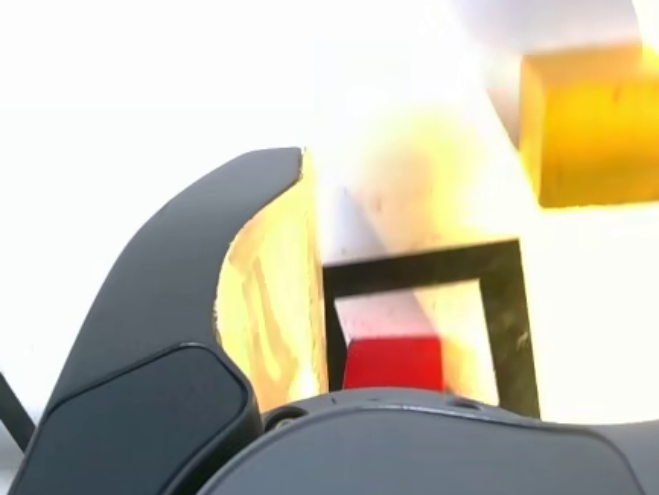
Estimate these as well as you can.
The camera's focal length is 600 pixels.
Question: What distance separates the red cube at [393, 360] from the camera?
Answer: 10.0 inches

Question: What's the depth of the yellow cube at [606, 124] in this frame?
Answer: 6.6 inches

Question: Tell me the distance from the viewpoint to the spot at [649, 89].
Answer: 6.3 inches

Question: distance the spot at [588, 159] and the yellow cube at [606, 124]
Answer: 0.4 inches

